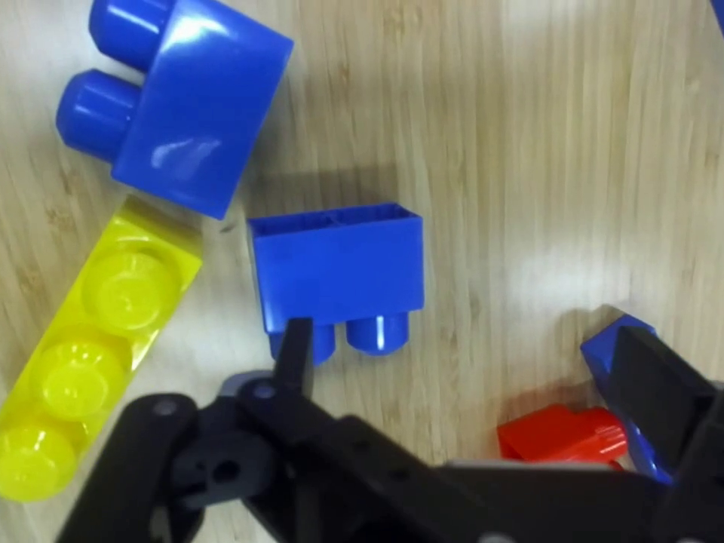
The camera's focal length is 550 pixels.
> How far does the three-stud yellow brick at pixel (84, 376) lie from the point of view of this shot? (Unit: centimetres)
Around 16.6 centimetres.
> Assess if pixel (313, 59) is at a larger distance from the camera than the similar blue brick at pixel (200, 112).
yep
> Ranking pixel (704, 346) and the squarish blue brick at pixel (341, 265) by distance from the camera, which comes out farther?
Pixel (704, 346), I'd say.
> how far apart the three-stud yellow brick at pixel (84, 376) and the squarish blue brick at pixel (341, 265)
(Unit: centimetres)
Approximately 8.8 centimetres.
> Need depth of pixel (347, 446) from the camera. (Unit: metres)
Somewhere near 0.090 metres.
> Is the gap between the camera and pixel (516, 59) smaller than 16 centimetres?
nope
